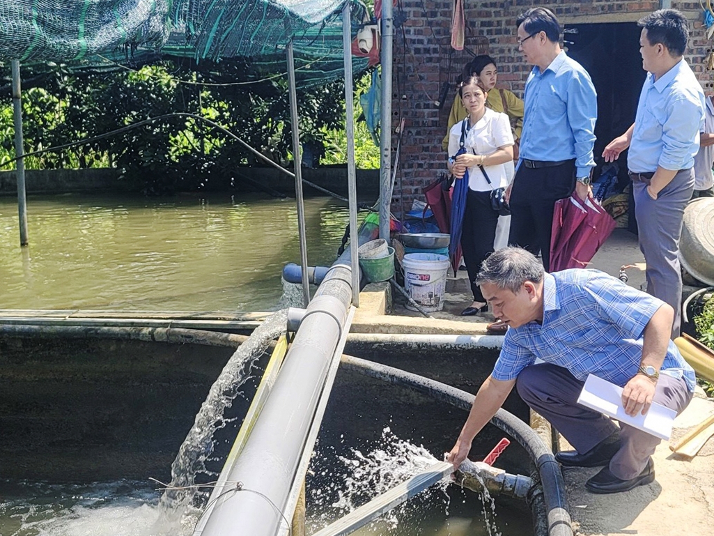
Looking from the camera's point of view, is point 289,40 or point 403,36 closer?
point 289,40

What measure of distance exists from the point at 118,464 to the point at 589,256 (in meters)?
3.78

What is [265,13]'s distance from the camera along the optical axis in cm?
541

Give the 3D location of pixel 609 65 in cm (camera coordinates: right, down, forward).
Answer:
(325, -260, 1070)

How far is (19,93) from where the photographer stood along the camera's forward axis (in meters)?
9.61

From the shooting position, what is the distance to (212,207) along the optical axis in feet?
49.9

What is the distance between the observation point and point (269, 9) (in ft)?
17.7

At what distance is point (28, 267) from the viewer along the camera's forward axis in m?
9.65

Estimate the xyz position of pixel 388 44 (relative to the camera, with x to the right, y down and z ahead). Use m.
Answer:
(0.25, -1.76, 6.65)

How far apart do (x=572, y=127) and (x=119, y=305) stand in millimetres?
4550

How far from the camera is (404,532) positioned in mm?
4926

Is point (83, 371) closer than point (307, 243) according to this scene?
Yes

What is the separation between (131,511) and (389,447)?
1794 mm

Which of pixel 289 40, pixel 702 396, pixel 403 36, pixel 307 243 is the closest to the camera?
pixel 702 396

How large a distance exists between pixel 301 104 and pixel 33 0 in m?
12.7

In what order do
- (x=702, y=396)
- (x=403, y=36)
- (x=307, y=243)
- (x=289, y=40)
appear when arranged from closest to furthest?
(x=702, y=396), (x=289, y=40), (x=403, y=36), (x=307, y=243)

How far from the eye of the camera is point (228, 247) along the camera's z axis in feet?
35.5

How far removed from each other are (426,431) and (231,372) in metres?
1.49

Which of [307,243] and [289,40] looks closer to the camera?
[289,40]

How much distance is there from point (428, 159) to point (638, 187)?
3697mm

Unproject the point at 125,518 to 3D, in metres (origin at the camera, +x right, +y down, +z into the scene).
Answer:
(-1.53, 1.65, 5.54)

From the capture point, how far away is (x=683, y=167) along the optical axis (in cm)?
473

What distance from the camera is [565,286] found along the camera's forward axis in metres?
3.38
